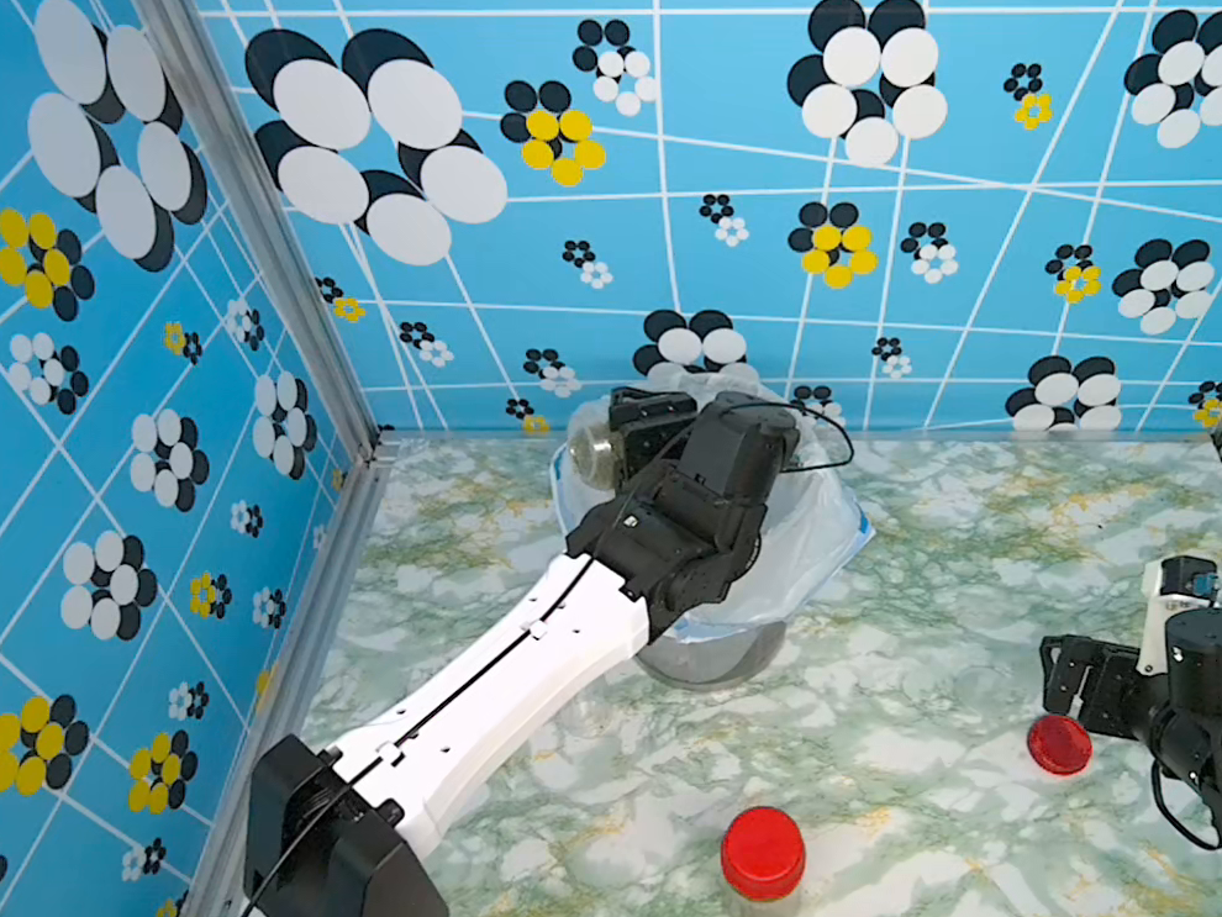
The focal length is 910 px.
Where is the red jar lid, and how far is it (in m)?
(1063, 747), 0.929 m
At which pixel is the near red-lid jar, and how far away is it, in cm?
(763, 852), 75.3 cm
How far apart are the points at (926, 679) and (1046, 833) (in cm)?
19.6
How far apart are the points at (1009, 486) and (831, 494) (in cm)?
42.4
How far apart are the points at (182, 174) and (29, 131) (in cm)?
20.6
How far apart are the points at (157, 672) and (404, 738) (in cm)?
51.5
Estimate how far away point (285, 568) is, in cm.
111.1
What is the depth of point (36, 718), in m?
0.71
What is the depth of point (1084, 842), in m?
0.88
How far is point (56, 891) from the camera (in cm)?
68.0
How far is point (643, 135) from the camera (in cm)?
94.8
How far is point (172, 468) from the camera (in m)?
0.87
